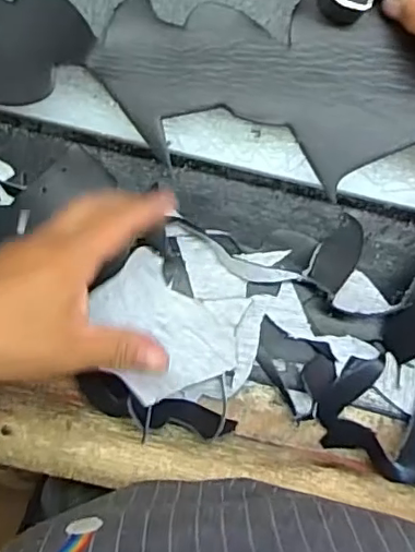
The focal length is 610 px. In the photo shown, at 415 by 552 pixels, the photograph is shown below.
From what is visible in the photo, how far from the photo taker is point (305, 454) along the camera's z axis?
0.440m

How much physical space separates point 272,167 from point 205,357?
13.8cm

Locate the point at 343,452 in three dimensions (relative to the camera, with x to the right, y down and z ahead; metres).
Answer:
(0.098, 0.126, 0.449)

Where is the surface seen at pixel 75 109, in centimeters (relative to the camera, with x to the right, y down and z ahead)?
(-8.9, -11.3, 40.6)

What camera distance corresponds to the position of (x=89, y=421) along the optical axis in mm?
417

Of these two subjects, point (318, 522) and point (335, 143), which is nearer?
point (318, 522)

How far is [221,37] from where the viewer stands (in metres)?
0.400

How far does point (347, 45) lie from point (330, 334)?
0.646 feet

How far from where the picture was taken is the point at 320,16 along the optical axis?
39.7 cm

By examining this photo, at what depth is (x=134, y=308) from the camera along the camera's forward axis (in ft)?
1.371

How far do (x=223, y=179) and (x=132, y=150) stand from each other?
0.070m

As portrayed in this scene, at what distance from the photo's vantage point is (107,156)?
1.456 feet

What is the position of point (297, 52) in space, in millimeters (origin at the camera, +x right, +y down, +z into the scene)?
(60, -148, 398)

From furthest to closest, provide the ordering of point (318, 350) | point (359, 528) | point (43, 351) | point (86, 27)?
1. point (318, 350)
2. point (86, 27)
3. point (43, 351)
4. point (359, 528)

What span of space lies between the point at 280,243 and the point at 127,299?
0.119 metres

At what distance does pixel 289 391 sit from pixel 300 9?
26.0cm

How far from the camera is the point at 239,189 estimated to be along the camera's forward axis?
44.3cm

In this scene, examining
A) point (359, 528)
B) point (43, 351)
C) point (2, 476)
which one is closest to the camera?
point (359, 528)

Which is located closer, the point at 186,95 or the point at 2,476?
the point at 186,95

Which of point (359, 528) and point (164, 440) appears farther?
point (164, 440)

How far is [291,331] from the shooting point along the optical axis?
0.436 metres

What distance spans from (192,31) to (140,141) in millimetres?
81

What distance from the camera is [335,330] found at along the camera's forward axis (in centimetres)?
44.5
